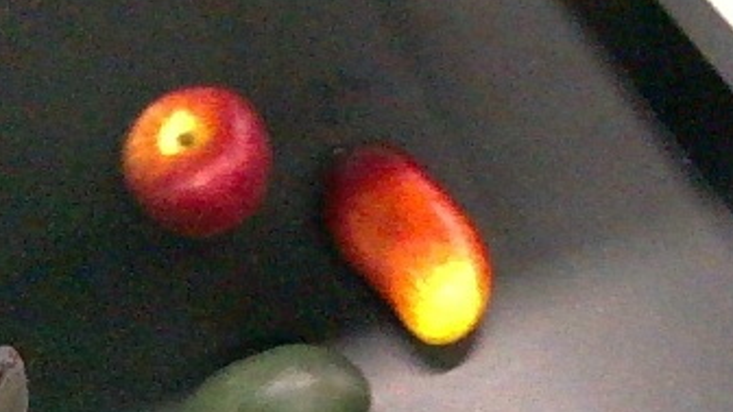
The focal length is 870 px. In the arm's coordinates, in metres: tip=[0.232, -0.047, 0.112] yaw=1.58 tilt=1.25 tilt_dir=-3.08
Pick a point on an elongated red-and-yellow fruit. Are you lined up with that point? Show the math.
Elongated red-and-yellow fruit: at (409, 243)
Spot straight below the gripper: below the picture
Gap right in the picture ≈ 0.003 m
Gap up in the picture ≈ 0.218 m
Picture right, in the arm's axes = (cos(yaw), sin(yaw)) = (cos(1.58), sin(1.58)) = (-0.009, 1.000)
Picture up, in the arm's axes = (-sin(yaw), cos(yaw)) = (-1.000, -0.009)
Move = gap right * picture right + gap up * picture up = 0.003 * (-0.009, 1.000) + 0.218 * (-1.000, -0.009) = (-0.218, 0.001) m
Goal = tip + move = (0.232, -0.047) + (-0.218, 0.001) = (0.014, -0.046) m
Length of the move = sqrt((-0.218)^2 + 0.001^2) = 0.218 m
Lined up (within 0.02 m)? 0.218 >= 0.02, so no
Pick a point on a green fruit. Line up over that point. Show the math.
Green fruit: at (271, 410)
Spot straight below the gripper: below the picture
Gap right in the picture ≈ -0.063 m
Gap up in the picture ≈ 0.130 m
Picture right, in the arm's axes = (cos(yaw), sin(yaw)) = (cos(1.58), sin(1.58)) = (-0.009, 1.000)
Picture up, in the arm's axes = (-sin(yaw), cos(yaw)) = (-1.000, -0.009)
Move = gap right * picture right + gap up * picture up = -0.063 * (-0.009, 1.000) + 0.130 * (-1.000, -0.009) = (-0.129, -0.064) m
Goal = tip + move = (0.232, -0.047) + (-0.129, -0.064) = (0.103, -0.111) m
Length of the move = sqrt((-0.129)^2 + (-0.064)^2) = 0.144 m
Already lined up (within 0.02 m)? 0.144 >= 0.02, so no
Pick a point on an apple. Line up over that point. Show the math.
Apple: at (195, 160)
Spot straight below the gripper: below the picture
Gap right in the picture ≈ -0.103 m
Gap up in the picture ≈ 0.258 m
Picture right, in the arm's axes = (cos(yaw), sin(yaw)) = (cos(1.58), sin(1.58)) = (-0.009, 1.000)
Picture up, in the arm's axes = (-sin(yaw), cos(yaw)) = (-1.000, -0.009)
Move = gap right * picture right + gap up * picture up = -0.103 * (-0.009, 1.000) + 0.258 * (-1.000, -0.009) = (-0.257, -0.105) m
Goal = tip + move = (0.232, -0.047) + (-0.257, -0.105) = (-0.025, -0.152) m
Length of the move = sqrt((-0.257)^2 + (-0.105)^2) = 0.278 m
Already lined up (within 0.02 m)? 0.278 >= 0.02, so no
